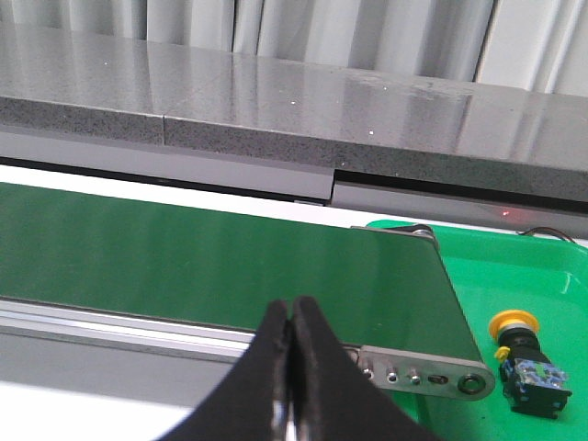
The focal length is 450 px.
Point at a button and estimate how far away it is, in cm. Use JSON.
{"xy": [524, 353], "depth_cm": 34.0}
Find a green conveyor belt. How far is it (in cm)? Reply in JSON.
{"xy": [221, 262], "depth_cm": 34.0}
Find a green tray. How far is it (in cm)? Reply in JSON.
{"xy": [478, 277], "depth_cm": 48.8}
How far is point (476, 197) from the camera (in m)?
0.602
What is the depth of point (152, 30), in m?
1.129
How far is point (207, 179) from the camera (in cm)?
61.0
